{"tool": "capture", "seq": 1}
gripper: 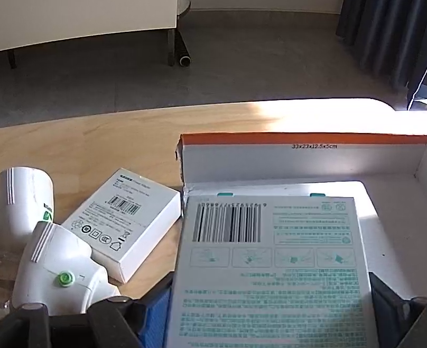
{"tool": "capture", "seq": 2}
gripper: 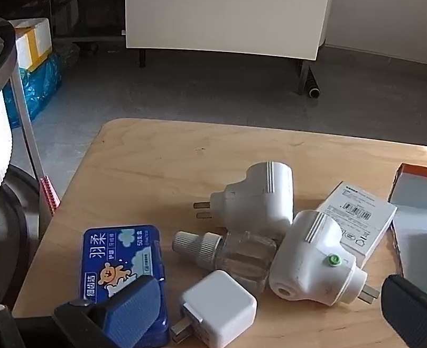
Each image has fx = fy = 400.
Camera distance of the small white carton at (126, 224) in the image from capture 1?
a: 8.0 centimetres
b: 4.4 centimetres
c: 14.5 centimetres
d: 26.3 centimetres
d
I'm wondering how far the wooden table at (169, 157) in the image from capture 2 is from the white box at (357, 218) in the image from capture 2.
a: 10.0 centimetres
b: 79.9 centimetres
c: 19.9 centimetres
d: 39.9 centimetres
c
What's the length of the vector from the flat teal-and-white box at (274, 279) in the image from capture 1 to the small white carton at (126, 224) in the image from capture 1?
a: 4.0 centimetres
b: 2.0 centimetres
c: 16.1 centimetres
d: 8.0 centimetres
c
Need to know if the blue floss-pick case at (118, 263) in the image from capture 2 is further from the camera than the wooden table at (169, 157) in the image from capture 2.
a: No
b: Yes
a
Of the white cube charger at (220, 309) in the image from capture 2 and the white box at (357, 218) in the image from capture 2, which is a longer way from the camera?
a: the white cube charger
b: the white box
b
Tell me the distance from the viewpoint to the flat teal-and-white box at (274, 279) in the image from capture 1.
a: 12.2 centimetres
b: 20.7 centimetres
a
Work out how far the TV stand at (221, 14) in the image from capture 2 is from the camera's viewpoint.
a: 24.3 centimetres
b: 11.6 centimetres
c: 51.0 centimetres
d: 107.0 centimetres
d
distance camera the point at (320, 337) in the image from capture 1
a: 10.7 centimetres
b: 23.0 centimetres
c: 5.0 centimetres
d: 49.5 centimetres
a
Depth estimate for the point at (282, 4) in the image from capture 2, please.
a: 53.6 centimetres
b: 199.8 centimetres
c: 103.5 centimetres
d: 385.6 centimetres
c
